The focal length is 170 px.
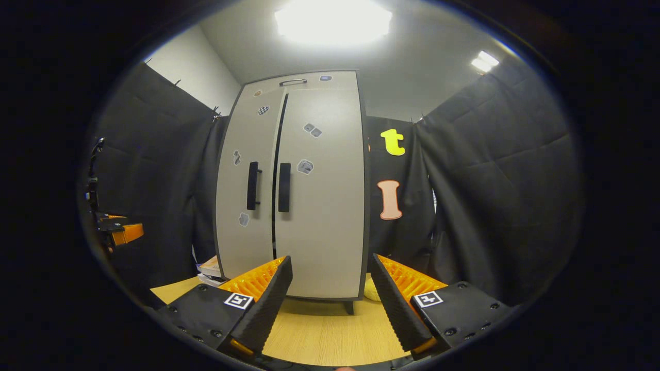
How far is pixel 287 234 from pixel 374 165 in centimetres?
108.7

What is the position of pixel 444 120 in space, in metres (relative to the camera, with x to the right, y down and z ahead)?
(0.864, -0.601, 0.946)

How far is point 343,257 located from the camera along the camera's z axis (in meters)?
0.431

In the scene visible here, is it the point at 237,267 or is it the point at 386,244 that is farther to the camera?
the point at 386,244

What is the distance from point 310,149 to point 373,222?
97.4 cm

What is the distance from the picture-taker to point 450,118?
864mm

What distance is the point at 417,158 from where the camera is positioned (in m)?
1.340

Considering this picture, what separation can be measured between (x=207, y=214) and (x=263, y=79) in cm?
119.2

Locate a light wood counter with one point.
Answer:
[319,335]

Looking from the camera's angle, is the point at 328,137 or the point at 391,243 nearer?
the point at 328,137

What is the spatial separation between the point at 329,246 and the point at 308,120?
1.445 feet

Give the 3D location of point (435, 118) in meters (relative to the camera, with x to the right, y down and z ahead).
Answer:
(0.865, -0.676, 1.055)

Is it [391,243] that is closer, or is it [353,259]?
[353,259]

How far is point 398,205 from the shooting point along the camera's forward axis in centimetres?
128.3

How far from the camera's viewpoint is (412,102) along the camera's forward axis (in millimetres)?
1356

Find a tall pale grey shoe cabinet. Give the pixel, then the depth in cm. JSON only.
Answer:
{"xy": [294, 185], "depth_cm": 46.0}

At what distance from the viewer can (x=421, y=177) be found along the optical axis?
1.283 meters

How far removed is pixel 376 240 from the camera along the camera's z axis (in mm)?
1239

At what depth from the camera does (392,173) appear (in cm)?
133.0
